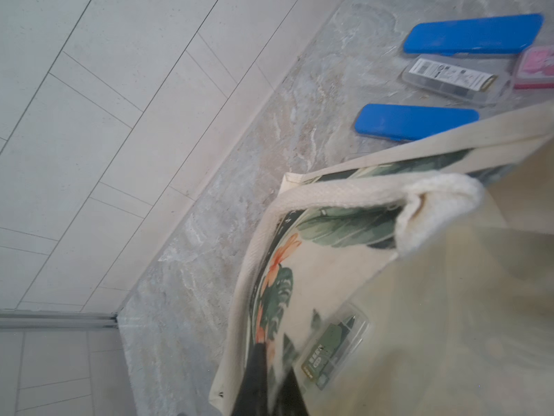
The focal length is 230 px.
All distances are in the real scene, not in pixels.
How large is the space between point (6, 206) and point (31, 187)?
5.2 centimetres

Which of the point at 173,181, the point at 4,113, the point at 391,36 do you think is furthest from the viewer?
the point at 173,181

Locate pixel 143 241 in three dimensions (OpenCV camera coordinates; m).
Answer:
(-0.338, 0.079, 0.573)

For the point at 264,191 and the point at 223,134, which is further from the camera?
the point at 223,134

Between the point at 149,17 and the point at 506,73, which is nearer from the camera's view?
the point at 506,73

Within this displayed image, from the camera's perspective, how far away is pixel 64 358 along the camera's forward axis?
1.577 ft

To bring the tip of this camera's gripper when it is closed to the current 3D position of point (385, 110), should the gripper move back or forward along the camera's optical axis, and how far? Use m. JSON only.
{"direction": "forward", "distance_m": 0.296}

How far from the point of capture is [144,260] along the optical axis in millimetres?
600

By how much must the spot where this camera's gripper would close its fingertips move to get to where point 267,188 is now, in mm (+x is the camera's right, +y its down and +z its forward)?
(-18, -91, 387)

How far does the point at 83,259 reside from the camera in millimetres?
511

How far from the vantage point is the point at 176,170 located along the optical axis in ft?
1.759

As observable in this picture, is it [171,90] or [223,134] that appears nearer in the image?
[171,90]

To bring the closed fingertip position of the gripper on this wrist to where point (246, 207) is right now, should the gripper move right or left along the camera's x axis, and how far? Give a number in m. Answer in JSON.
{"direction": "left", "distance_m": 0.065}

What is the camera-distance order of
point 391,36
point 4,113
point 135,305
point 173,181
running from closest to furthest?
point 4,113 < point 391,36 < point 173,181 < point 135,305

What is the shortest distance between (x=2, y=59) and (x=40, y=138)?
106mm

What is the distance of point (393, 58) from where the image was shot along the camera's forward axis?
0.427 metres

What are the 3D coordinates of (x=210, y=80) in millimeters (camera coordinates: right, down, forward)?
(-139, -246, 486)

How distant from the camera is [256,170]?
0.513 metres

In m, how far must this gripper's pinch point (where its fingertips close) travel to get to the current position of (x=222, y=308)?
0.379

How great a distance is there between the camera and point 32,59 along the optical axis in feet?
1.116

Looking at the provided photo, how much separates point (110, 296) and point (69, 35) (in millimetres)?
539

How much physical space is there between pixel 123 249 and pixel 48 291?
169 mm

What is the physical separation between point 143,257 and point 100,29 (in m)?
0.451

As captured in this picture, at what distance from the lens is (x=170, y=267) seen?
1.843 feet

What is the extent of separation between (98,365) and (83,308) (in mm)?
140

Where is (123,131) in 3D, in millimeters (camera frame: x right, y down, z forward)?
(-296, -136, 443)

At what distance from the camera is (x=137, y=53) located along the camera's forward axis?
15.81 inches
